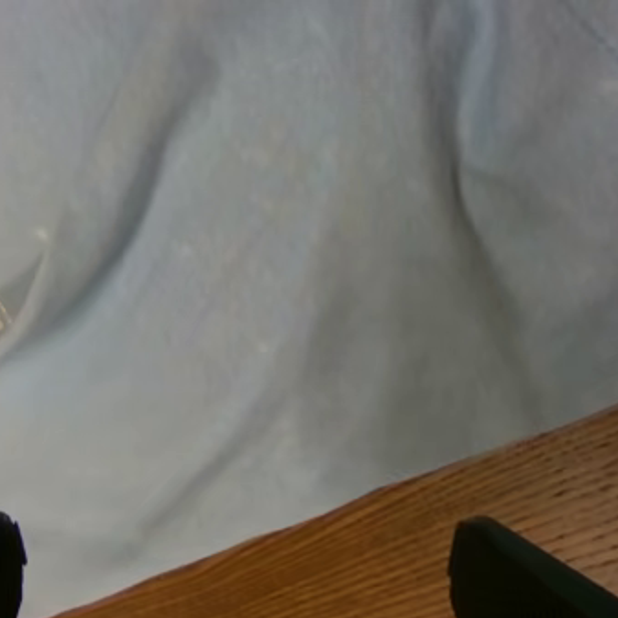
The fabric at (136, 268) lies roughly 125 millimeters from the fingertips.
